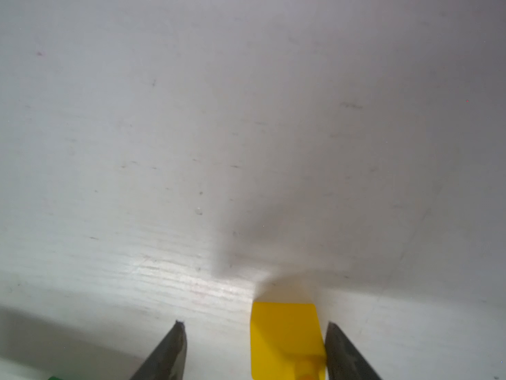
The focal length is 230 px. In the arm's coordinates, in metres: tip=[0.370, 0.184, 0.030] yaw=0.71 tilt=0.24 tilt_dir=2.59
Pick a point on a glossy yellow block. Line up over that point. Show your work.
Glossy yellow block: at (299, 371)
Spot straight below the gripper: (253, 325)
Error right in the picture ≈ 0.018 m
Error up in the picture ≈ -0.001 m
Picture right, in the arm's axes = (cos(yaw), sin(yaw)) = (cos(0.71), sin(0.71)) = (0.758, 0.652)
Picture up, in the arm's axes = (-sin(yaw), cos(yaw)) = (-0.652, 0.758)
Move = error right × picture right + error up × picture up = 0.018 × (0.758, 0.652) + (-0.001) × (-0.652, 0.758) = (0.014, 0.011) m
Target = tip + move = (0.370, 0.184) + (0.014, 0.011) = (0.384, 0.195) m
Length of the move = √(0.014² + 0.011²) = 0.018 m
Lined up before moving (within 0.02 m)? 0.018 < 0.02, so yes
